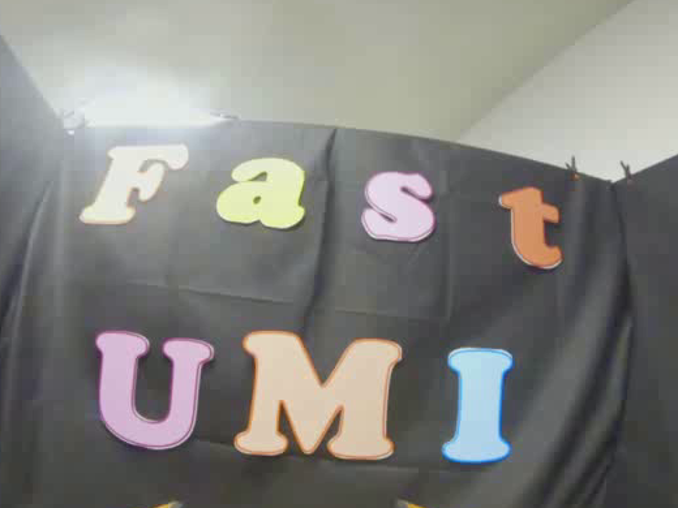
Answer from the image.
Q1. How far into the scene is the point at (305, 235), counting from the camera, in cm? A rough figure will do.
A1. 111 cm.

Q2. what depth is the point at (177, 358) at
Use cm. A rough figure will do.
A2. 95 cm.

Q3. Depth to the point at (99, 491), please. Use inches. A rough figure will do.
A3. 30 in.

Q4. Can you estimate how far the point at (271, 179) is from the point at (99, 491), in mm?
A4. 1064 mm.

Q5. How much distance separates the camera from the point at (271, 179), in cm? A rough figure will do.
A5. 118 cm.

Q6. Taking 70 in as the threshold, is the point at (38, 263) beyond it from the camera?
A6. No.

